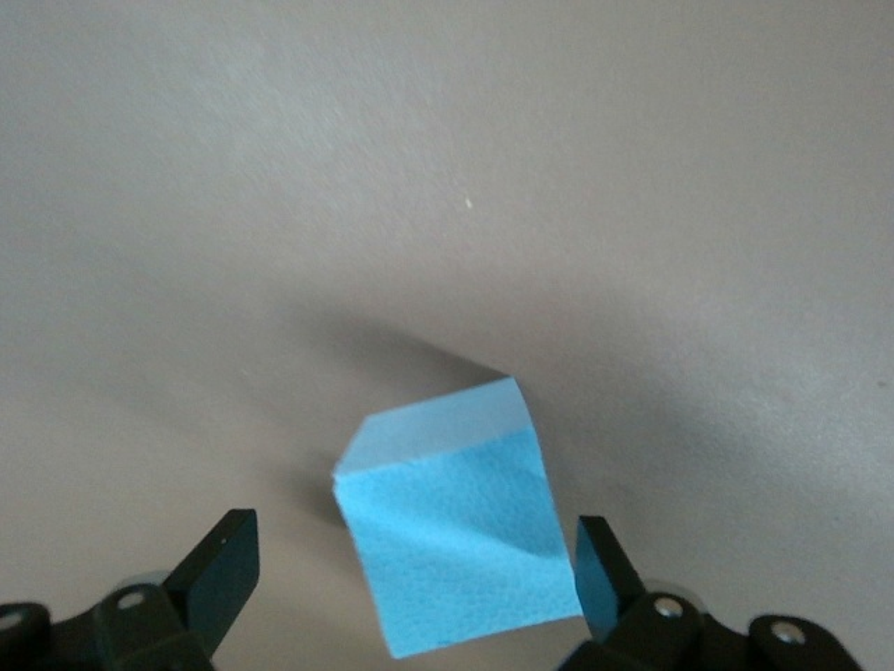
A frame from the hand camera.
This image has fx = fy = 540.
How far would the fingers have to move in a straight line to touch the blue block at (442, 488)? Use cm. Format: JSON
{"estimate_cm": 3.2}
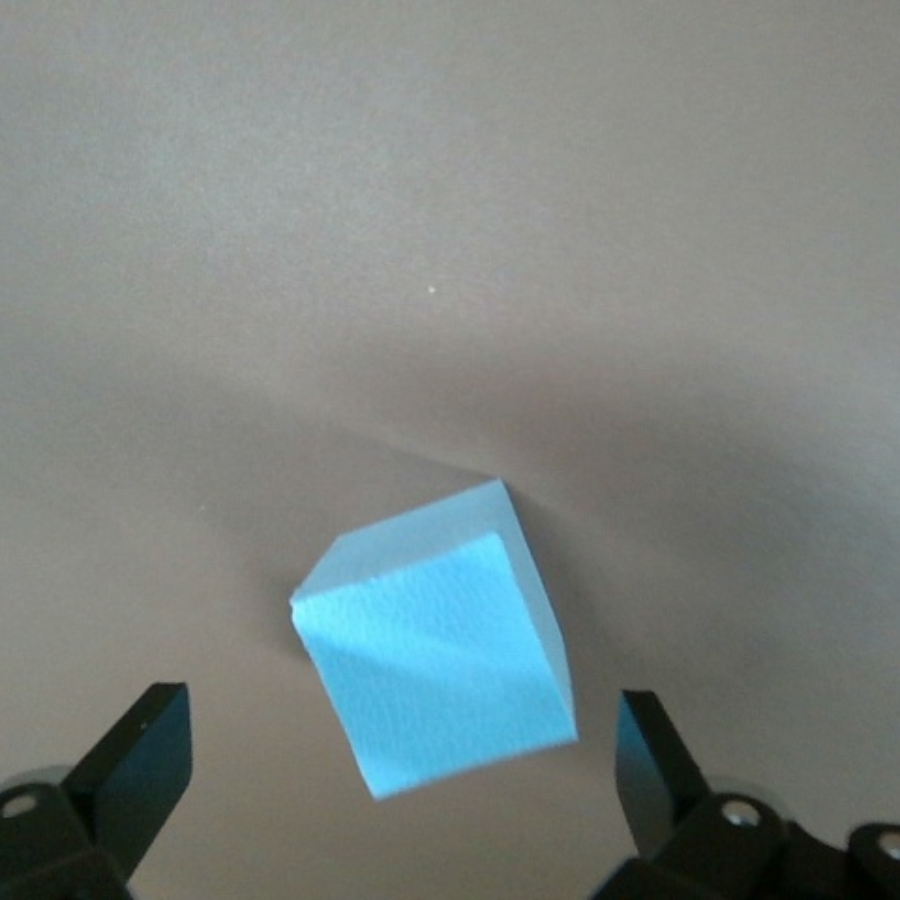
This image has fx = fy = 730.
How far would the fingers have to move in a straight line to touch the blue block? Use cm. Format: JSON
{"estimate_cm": 2.5}
